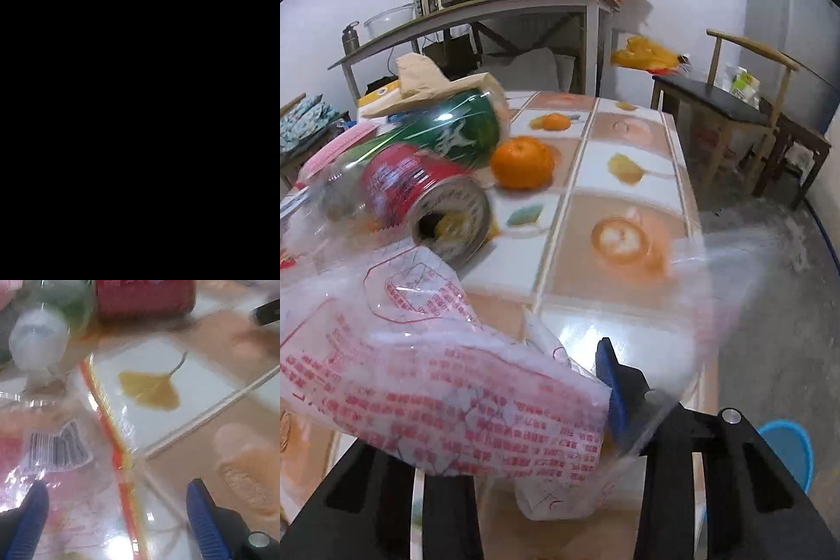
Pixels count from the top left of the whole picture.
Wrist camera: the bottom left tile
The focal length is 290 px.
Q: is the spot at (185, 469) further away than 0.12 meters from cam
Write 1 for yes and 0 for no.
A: 1
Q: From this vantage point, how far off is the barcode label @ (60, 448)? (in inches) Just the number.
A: 6.7
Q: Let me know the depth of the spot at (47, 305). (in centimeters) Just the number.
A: 19.3
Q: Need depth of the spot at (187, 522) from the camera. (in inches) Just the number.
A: 5.4
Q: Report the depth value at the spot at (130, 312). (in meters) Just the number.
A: 0.235
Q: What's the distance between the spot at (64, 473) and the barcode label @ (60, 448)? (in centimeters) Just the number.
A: 1.8
